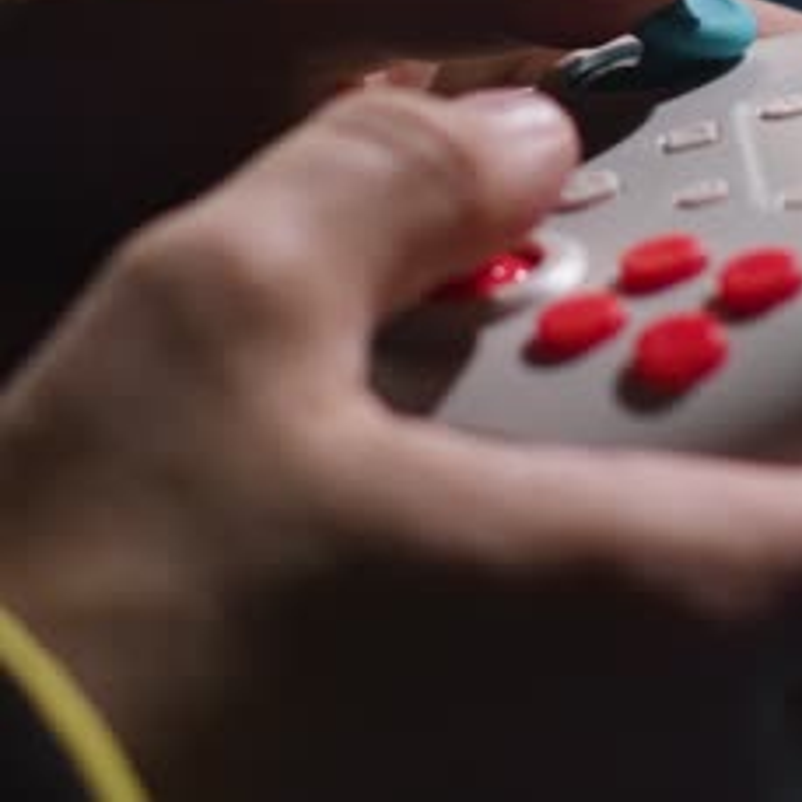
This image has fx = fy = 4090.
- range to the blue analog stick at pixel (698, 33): 57.1 cm
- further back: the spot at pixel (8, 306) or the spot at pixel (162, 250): the spot at pixel (8, 306)
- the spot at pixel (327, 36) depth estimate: 59.7 cm
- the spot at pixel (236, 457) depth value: 48.1 cm
